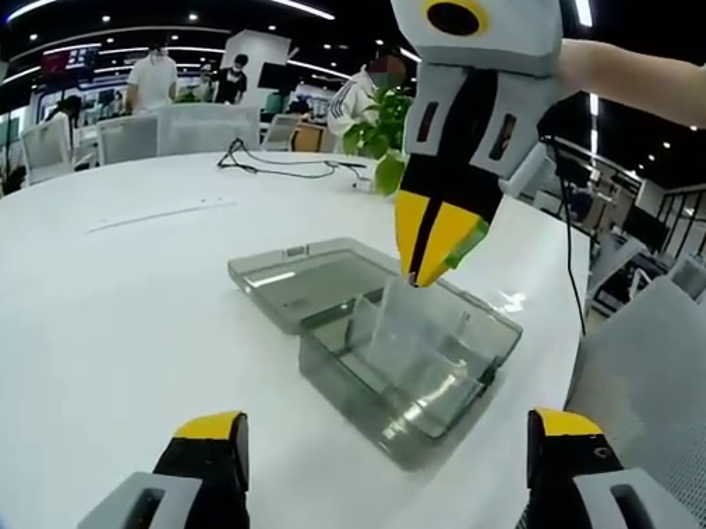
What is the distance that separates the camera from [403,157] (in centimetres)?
65.2

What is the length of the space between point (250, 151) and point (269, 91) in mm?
2993

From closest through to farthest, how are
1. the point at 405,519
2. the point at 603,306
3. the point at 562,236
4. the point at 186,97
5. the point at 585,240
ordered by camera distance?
1. the point at 405,519
2. the point at 562,236
3. the point at 585,240
4. the point at 603,306
5. the point at 186,97

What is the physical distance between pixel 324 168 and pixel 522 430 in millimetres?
922

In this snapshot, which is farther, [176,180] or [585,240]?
[585,240]

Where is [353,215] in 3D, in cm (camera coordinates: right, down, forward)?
(0.1, -9.3, 55.3)

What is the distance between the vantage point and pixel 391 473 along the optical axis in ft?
0.472

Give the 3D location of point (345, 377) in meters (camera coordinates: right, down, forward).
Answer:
(-0.005, 0.065, 0.162)

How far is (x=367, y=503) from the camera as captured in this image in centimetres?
12.5

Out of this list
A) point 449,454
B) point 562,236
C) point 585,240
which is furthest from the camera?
point 585,240

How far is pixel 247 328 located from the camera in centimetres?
23.7

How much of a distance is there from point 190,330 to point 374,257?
0.212m

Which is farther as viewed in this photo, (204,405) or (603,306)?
(603,306)

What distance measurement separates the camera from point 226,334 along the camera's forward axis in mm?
225

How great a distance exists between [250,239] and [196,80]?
19.253ft

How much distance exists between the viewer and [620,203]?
340.7 cm

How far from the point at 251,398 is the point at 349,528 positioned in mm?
105

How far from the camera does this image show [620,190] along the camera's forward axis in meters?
3.490

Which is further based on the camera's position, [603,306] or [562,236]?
[603,306]

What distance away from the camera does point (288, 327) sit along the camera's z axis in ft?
0.657

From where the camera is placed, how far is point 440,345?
0.856 feet

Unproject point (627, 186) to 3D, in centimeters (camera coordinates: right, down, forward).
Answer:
(489.4, -158.2, 346.3)

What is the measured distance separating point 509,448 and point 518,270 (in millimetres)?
412
